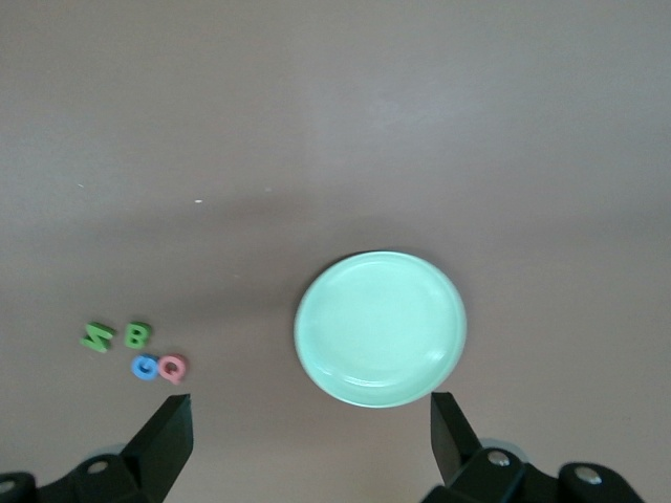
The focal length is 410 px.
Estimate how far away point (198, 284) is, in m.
0.488
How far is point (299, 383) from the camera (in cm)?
51.9
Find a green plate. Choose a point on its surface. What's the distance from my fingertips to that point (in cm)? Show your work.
Where the fingertips would meet: pixel (311, 400), depth: about 16.4 cm
Green plate: pixel (381, 327), depth: about 50.1 cm
Forward = object depth - fingertip depth = 50.1 - 16.4 = 33.7 cm
Right of the fingertips: about 6.4 cm
Down from the fingertips: about 3.2 cm
Distance = sqrt(forward^2 + right^2 + down^2) = sqrt(33.7^2 + 6.4^2 + 3.2^2) = 34.5 cm
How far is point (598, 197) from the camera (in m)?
0.474
